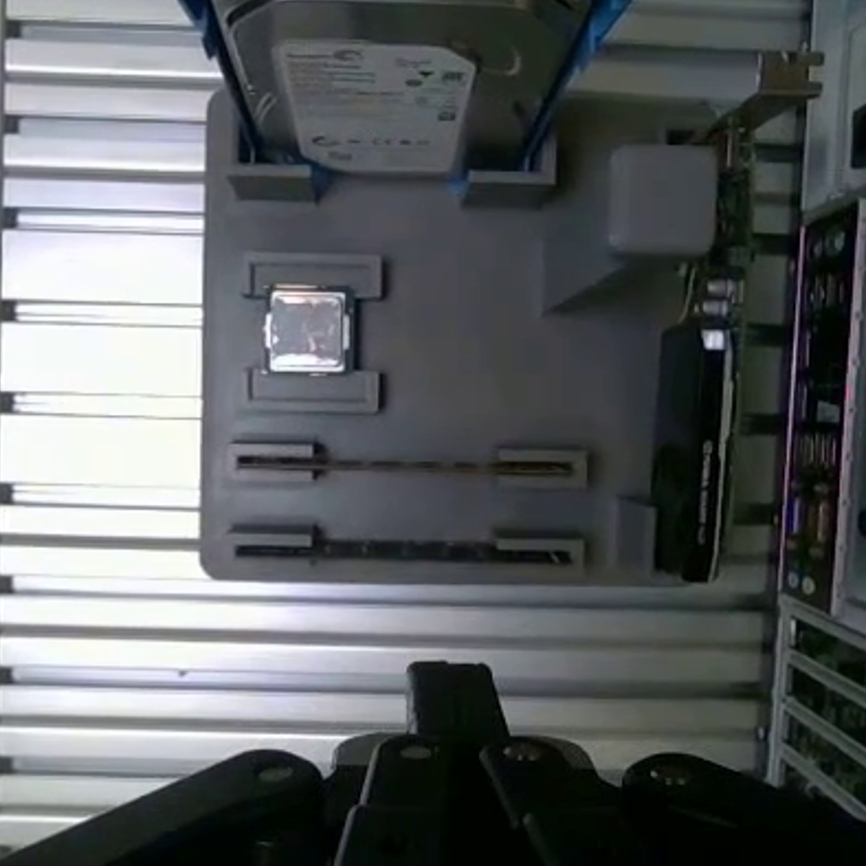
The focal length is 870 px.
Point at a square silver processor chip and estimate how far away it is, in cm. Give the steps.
Pixel: (306, 322)
Opposite edges: (264, 330), (350, 330)
Size in pixels = 350 − 264 = 86 px
True size ≈ 3.5 cm
Distance = focal length × true size / size in pixels = 870 × 3.5 / 86 = 35.4 cm
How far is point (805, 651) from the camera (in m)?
0.35
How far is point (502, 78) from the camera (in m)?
0.27
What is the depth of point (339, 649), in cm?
38.0
